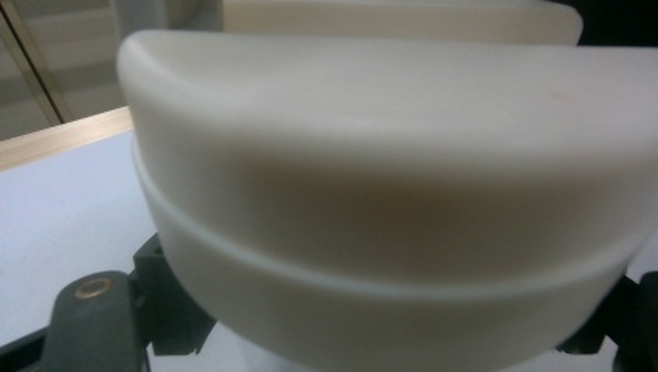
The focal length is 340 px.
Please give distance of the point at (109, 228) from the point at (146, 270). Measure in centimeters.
13.5 centimeters

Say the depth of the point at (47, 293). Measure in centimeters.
14.6 centimeters

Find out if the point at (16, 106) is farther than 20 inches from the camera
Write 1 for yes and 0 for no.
1

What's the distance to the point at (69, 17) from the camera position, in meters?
1.046 meters

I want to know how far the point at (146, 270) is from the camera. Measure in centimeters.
6.8 centimeters

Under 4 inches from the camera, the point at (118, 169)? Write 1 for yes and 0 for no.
0

